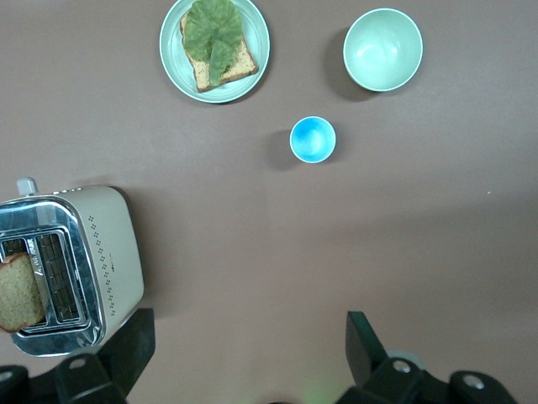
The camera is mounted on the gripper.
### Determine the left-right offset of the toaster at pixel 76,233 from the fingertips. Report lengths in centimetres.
Left 28 centimetres.

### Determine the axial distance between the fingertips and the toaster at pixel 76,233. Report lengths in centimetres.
31 centimetres.

